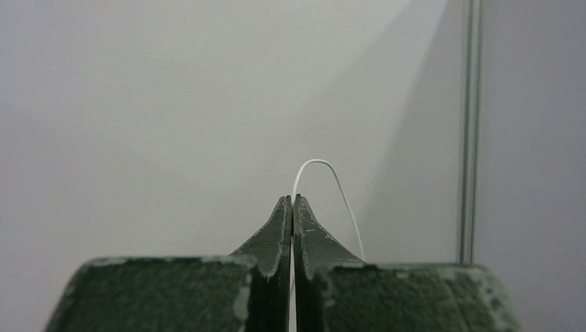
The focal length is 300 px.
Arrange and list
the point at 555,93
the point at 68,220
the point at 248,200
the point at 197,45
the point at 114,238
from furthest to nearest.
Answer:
the point at 555,93 → the point at 248,200 → the point at 197,45 → the point at 114,238 → the point at 68,220

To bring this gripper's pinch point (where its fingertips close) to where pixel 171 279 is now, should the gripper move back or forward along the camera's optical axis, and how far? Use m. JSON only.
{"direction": "back", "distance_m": 0.117}

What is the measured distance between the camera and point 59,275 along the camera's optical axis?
275 mm

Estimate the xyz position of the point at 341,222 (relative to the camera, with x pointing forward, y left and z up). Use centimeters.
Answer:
(48.0, -7.1, -9.1)

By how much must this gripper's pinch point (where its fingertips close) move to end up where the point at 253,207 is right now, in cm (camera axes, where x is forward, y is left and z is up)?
(23.7, 5.4, -3.4)

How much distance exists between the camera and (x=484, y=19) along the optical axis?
23.94 inches

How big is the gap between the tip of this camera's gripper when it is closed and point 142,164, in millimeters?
223

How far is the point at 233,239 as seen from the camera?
1.225ft

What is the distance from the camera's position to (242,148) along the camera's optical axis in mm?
369

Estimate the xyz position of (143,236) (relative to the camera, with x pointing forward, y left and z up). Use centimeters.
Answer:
(31.3, 16.3, -7.5)

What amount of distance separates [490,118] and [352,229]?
0.401 metres

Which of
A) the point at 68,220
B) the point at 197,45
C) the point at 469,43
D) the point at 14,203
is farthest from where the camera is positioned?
the point at 469,43

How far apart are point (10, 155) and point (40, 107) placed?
4.7 centimetres

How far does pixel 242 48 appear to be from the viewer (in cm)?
35.5

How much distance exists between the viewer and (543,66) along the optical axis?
0.543m

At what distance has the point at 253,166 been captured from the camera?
0.381 metres

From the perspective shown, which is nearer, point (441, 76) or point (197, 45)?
point (197, 45)

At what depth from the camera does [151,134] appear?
0.308m

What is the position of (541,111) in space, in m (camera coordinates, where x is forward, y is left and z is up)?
(0.553, -0.458, 0.104)

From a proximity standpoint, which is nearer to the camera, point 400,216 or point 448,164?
point 400,216

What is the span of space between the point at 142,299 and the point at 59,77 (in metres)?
0.313

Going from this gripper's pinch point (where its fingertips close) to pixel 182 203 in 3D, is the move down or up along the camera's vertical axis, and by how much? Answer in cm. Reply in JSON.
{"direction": "down", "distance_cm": 2.3}

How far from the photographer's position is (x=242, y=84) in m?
0.360

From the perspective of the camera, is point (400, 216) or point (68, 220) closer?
point (68, 220)

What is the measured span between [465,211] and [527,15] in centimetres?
40.9

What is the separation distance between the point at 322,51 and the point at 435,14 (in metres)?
0.304

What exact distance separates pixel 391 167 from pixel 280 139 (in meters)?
0.240
